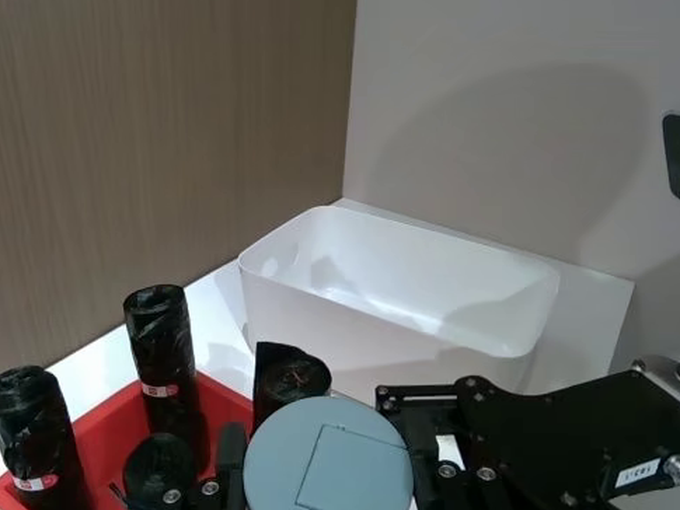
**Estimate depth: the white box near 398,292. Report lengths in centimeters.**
69.8 centimetres from the camera.

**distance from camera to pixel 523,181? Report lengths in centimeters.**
Roughly 83.5 centimetres from the viewpoint.

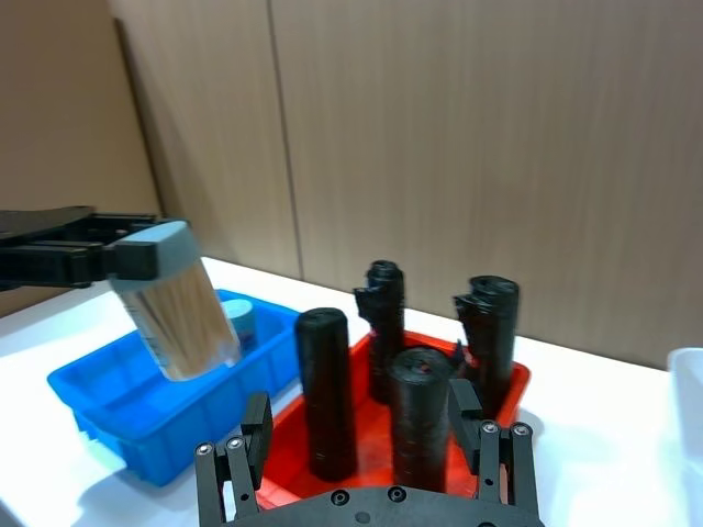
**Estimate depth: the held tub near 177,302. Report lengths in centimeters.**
23.0 centimetres from the camera.

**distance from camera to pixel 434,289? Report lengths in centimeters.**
Roughly 64.8 centimetres from the viewpoint.

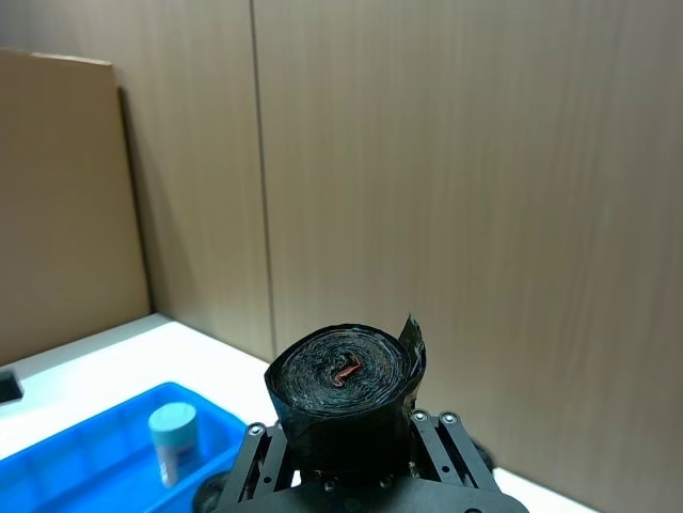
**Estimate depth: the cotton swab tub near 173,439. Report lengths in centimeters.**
44.0 centimetres from the camera.

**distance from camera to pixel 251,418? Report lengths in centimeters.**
Roughly 59.0 centimetres from the viewpoint.

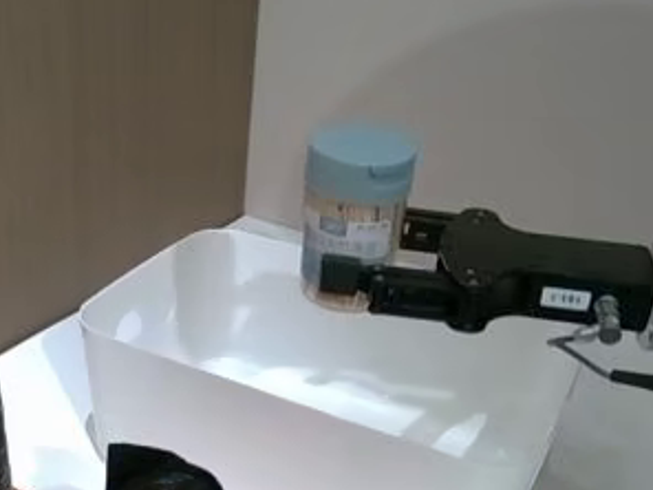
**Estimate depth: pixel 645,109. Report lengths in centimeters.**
79.7 centimetres from the camera.

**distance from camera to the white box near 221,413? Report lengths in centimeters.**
Roughly 50.9 centimetres from the viewpoint.

